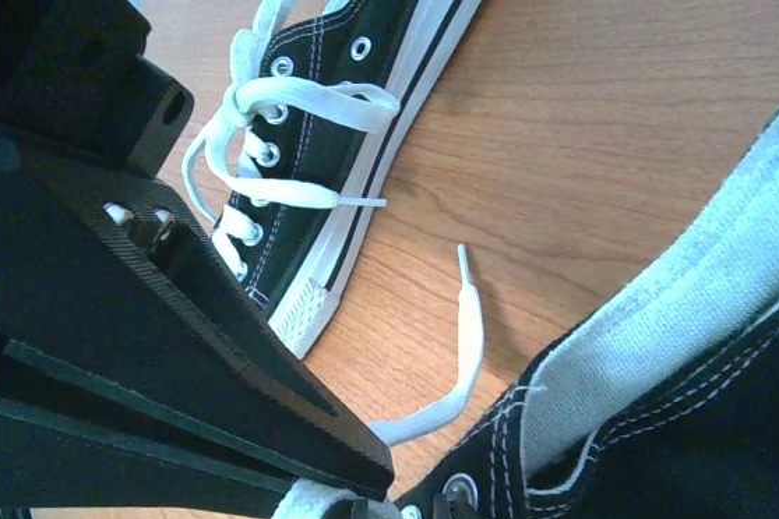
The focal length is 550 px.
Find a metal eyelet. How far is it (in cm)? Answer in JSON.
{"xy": [362, 45], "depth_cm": 20.8}
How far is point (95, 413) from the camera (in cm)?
7.7
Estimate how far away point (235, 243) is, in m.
0.228
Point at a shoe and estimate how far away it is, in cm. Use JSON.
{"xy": [328, 91], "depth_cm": 18.5}
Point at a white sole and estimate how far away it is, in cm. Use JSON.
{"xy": [303, 313], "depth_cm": 22.2}
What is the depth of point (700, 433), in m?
0.101
